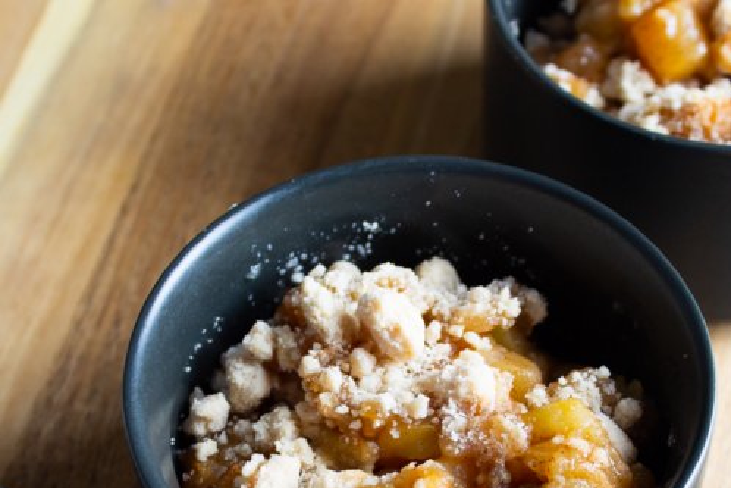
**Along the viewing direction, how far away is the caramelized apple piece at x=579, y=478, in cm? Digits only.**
42.1

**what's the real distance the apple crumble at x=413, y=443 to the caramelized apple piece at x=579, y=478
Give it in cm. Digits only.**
3.5

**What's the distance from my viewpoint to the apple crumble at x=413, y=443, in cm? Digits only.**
43.3

